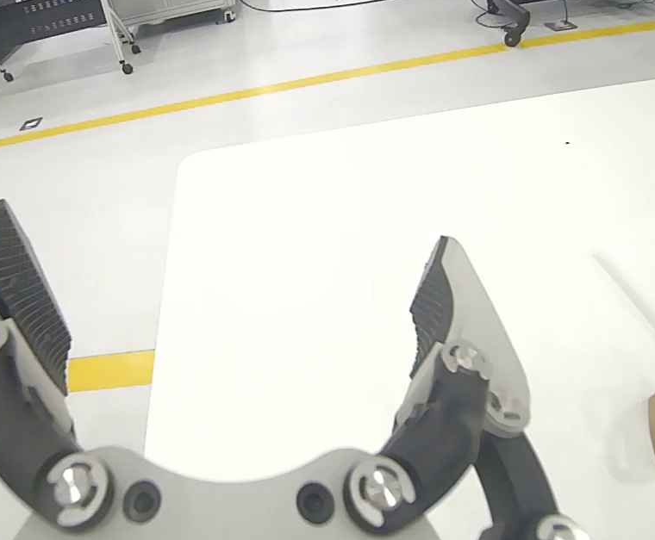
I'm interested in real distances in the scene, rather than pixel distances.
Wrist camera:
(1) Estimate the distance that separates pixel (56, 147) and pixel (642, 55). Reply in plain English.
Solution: Looks like 2.72 m.
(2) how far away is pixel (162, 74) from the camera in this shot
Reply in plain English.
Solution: 2.20 m, roughly.
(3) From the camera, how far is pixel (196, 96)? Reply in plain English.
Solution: 2.00 m, roughly.
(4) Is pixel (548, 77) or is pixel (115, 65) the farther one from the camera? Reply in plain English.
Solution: Pixel (115, 65) sits farther back.
